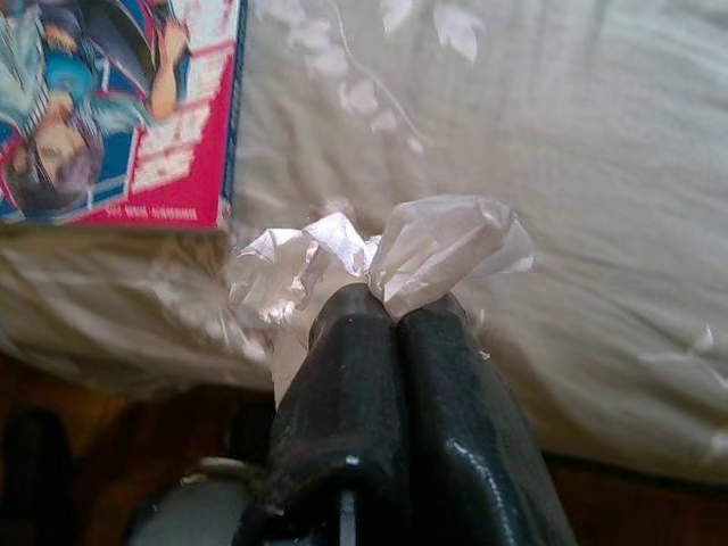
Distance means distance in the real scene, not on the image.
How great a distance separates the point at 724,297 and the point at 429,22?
10.17 inches

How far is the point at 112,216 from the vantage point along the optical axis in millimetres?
251

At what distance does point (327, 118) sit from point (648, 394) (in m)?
0.27

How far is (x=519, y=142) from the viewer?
0.963ft

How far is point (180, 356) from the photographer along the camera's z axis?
28.0cm

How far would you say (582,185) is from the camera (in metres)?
0.29

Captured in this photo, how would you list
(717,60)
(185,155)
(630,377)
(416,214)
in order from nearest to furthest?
(416,214), (185,155), (630,377), (717,60)

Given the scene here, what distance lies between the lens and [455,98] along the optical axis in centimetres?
29.6

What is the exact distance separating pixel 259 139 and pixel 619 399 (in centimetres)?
27.7

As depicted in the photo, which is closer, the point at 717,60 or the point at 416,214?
the point at 416,214

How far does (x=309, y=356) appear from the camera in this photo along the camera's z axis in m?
0.07

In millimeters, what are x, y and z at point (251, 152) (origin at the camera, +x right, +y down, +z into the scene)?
(-68, -71, 278)

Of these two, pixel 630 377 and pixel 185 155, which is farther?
pixel 630 377

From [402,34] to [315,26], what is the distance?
0.06m

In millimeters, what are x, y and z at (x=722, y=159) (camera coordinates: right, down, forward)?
(239, -74, 303)

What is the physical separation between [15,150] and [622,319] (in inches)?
14.44

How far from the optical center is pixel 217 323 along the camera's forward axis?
0.27m

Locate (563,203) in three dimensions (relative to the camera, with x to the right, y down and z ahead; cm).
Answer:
(12.6, -4.3, 28.9)

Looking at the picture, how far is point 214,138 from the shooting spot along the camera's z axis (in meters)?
0.26

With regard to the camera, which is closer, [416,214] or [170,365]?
[416,214]

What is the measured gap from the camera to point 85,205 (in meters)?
0.25

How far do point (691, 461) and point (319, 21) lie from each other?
1.230ft

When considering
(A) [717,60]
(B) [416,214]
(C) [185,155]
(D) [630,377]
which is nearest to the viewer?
(B) [416,214]
